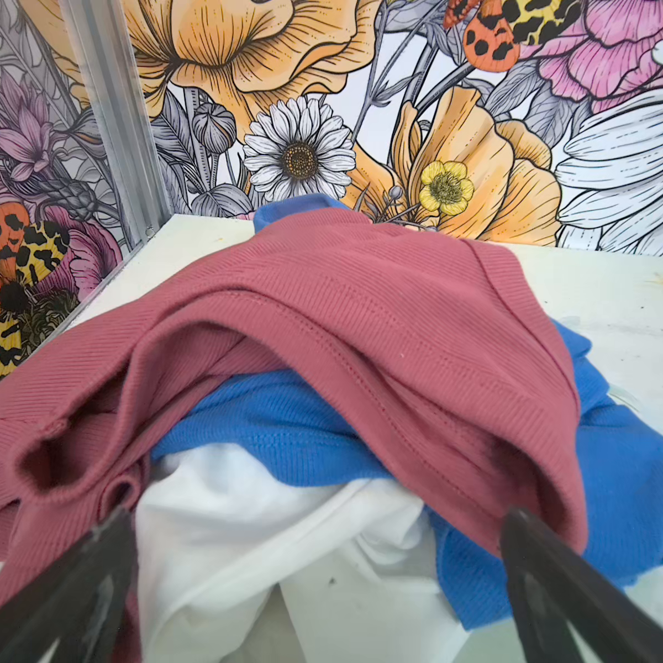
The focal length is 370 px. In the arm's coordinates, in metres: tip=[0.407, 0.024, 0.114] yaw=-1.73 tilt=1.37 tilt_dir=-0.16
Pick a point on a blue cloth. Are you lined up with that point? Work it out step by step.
Blue cloth: at (264, 412)
Going straight down, the gripper lands at: (315, 612)
Offset right in the image ≈ -0.019 m
Offset up in the image ≈ 0.045 m
Image right, in the arm's axes = (cos(yaw), sin(yaw)) = (cos(-1.73), sin(-1.73)) = (-0.159, -0.987)
Image up, in the arm's axes = (-sin(yaw), cos(yaw)) = (0.987, -0.159)
Move = offset right · image right + offset up · image up = -0.019 · (-0.159, -0.987) + 0.045 · (0.987, -0.159) = (0.047, 0.012) m
New position = tip + move = (0.407, 0.024) + (0.047, 0.012) = (0.454, 0.036) m
Length of the move = √(0.047² + 0.012²) = 0.049 m
Lined up (within 0.02 m)? 0.049 ≥ 0.02, so no
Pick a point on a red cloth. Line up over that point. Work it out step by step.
Red cloth: at (404, 319)
Going straight down, the gripper lands at: (315, 612)
Offset right in the image ≈ 0.031 m
Offset up in the image ≈ 0.064 m
Image right, in the arm's axes = (cos(yaw), sin(yaw)) = (cos(-1.73), sin(-1.73)) = (-0.159, -0.987)
Image up, in the arm's axes = (-sin(yaw), cos(yaw)) = (0.987, -0.159)
Move = offset right · image right + offset up · image up = 0.031 · (-0.159, -0.987) + 0.064 · (0.987, -0.159) = (0.058, -0.041) m
New position = tip + move = (0.407, 0.024) + (0.058, -0.041) = (0.465, -0.017) m
Length of the move = √(0.058² + (-0.041)²) = 0.071 m
Lined up already (within 0.02 m)? 0.071 ≥ 0.02, so no
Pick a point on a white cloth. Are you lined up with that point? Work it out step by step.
White cloth: at (235, 532)
Going straight down, the gripper lands at: (315, 612)
Offset right in the image ≈ -0.025 m
Offset up in the image ≈ 0.009 m
Image right, in the arm's axes = (cos(yaw), sin(yaw)) = (cos(-1.73), sin(-1.73)) = (-0.159, -0.987)
Image up, in the arm's axes = (-sin(yaw), cos(yaw)) = (0.987, -0.159)
Move = offset right · image right + offset up · image up = -0.025 · (-0.159, -0.987) + 0.009 · (0.987, -0.159) = (0.013, 0.023) m
New position = tip + move = (0.407, 0.024) + (0.013, 0.023) = (0.420, 0.047) m
Length of the move = √(0.013² + 0.023²) = 0.026 m
Lined up (within 0.02 m)? 0.026 ≥ 0.02, so no
